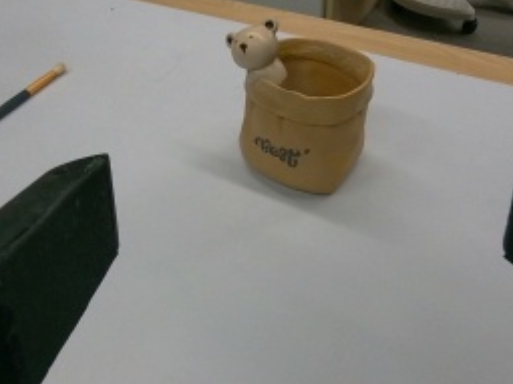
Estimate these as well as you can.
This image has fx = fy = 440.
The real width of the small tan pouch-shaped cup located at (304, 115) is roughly 0.072 m.
